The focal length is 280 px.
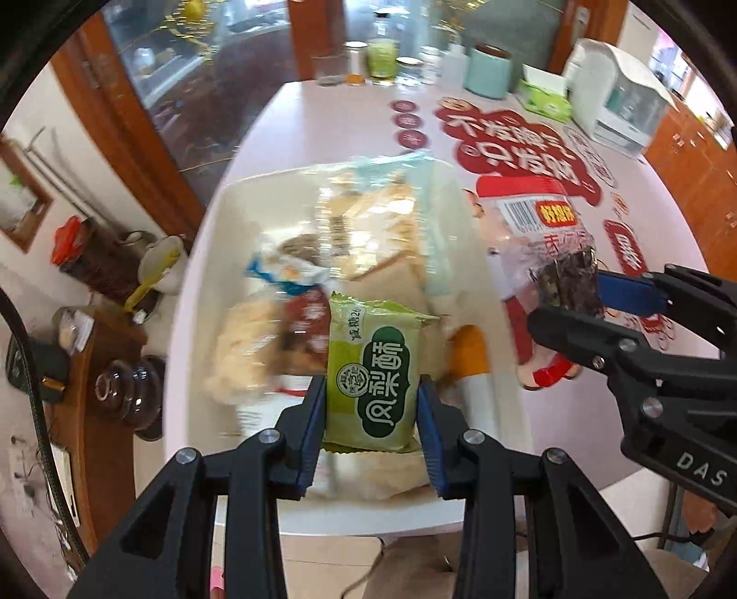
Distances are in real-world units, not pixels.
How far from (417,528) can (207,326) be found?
22.5cm

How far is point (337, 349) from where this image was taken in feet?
0.387

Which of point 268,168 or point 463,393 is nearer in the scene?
point 463,393

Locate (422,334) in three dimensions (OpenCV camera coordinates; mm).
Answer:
(23, 9, 117)

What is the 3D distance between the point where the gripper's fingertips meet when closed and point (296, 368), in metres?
0.114

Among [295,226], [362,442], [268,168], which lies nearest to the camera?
[362,442]

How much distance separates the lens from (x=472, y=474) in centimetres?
6.7

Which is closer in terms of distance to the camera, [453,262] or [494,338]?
[494,338]

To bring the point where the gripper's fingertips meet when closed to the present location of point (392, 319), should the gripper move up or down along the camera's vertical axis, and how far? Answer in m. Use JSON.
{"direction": "up", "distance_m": 0.032}

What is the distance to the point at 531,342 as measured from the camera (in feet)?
0.908

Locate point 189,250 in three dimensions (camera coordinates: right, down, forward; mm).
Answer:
(-876, -307, 1183)

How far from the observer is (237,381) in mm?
194

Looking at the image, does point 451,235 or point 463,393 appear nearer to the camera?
point 463,393

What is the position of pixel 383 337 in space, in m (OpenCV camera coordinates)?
(0.007, 0.010, 0.116)

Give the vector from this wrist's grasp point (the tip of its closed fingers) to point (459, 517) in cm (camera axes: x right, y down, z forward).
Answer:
(6.1, 9.9, 1.2)

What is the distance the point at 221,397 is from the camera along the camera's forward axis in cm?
19.4

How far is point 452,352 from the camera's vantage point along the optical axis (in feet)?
0.808

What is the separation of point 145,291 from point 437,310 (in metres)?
1.229

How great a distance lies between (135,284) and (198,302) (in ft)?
3.977

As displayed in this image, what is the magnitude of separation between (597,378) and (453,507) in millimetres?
245

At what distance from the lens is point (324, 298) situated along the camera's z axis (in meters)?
0.241

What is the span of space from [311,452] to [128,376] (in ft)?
3.487

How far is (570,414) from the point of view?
242mm

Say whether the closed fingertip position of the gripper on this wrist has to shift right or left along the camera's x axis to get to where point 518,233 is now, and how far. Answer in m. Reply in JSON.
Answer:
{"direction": "right", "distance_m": 0.059}

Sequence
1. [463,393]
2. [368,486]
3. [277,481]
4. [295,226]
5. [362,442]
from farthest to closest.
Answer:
[295,226] → [463,393] → [368,486] → [362,442] → [277,481]

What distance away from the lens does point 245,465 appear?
0.209 ft

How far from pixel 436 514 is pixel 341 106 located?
2.150 feet
